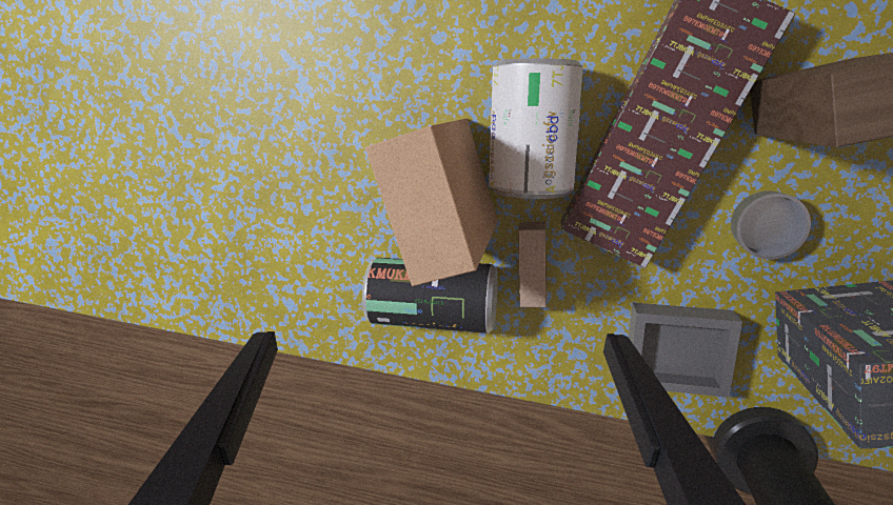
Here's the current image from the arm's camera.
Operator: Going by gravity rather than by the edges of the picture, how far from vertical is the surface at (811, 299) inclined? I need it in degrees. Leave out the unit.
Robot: 0
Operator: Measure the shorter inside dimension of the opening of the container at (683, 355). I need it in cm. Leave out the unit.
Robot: 6
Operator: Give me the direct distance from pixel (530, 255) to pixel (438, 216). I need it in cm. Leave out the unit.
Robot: 15
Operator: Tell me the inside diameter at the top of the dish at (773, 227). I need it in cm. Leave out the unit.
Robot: 5
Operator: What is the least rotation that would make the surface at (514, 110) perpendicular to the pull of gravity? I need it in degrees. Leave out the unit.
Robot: 25
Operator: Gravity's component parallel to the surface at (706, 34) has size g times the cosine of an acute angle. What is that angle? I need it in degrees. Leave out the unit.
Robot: 90
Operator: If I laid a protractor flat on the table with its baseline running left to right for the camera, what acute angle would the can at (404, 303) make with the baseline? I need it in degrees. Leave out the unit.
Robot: 0
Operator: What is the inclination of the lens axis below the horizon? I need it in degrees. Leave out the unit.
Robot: 71
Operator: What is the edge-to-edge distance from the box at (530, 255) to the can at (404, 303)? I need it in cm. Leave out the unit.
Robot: 2
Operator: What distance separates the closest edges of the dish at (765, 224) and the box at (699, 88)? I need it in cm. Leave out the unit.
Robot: 5
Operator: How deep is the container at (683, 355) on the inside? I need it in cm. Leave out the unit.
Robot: 2
